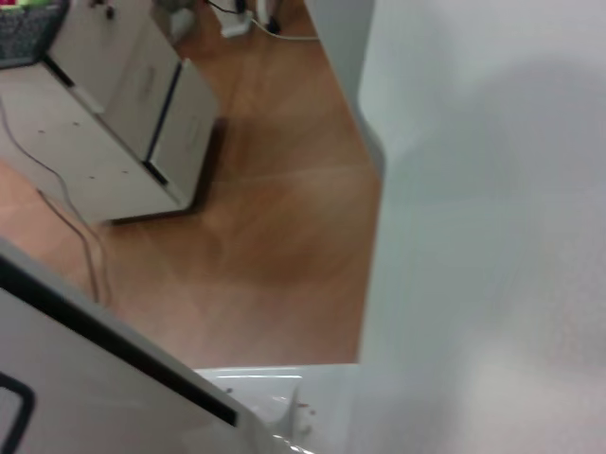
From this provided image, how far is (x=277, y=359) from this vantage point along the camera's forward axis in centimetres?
103.9

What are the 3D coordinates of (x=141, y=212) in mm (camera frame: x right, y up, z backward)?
(-378, 39, -1298)

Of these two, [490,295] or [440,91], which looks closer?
[490,295]

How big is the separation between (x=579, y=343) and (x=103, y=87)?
1041mm

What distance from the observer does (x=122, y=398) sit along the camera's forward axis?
1.531 feet

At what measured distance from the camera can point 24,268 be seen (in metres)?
0.392

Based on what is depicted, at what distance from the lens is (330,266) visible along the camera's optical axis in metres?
1.098

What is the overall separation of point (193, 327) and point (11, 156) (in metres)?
0.527

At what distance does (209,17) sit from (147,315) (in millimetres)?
931

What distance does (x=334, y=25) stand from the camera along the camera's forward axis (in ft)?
2.387

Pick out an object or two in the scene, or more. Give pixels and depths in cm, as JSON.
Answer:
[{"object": "grey cabinet", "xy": [123, 123], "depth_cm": 113.7}]

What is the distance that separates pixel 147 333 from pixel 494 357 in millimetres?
1027

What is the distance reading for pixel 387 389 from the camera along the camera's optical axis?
0.253 meters

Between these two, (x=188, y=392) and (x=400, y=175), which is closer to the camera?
(x=400, y=175)

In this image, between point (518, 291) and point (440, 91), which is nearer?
point (518, 291)

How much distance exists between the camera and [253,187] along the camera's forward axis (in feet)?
4.169

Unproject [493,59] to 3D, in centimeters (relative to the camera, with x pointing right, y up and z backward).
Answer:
(10.6, 9.8, -33.3)

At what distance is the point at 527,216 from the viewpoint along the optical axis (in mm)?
275
